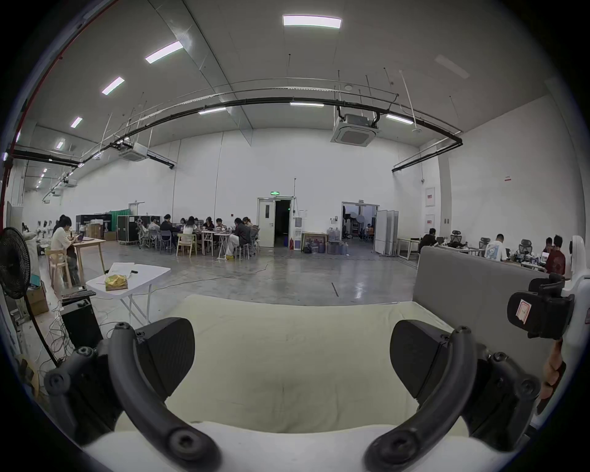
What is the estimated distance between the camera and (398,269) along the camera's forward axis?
14.289 feet

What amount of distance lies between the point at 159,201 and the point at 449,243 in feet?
39.833

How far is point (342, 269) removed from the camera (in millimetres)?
4418

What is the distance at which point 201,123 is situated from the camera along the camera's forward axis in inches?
222.85

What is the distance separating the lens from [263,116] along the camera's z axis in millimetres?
5789

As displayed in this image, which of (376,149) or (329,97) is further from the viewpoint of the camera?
(376,149)

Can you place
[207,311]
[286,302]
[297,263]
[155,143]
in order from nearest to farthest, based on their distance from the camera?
[207,311], [286,302], [297,263], [155,143]

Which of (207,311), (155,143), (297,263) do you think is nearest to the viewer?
(207,311)

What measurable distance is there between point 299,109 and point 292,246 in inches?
212.85

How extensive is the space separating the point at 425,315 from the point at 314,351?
0.923m

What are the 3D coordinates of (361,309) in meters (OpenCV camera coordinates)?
(0.512, 0.561, 1.218)

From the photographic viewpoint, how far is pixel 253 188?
7.073m

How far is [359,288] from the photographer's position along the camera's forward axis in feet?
10.037

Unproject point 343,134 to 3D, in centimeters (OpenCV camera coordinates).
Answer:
(114.3, -243.8, 360.8)

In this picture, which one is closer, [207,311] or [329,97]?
[207,311]

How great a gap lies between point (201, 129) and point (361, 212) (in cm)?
841.6

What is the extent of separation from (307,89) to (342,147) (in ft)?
14.518

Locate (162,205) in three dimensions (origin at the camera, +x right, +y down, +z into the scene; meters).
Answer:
(-6.707, -1.585, 7.089)

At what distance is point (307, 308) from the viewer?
1256mm

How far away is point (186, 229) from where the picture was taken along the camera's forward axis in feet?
14.822

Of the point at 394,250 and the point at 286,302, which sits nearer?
the point at 286,302

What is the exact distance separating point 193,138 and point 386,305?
961.6 cm

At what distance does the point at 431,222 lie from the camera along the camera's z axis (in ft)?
20.917
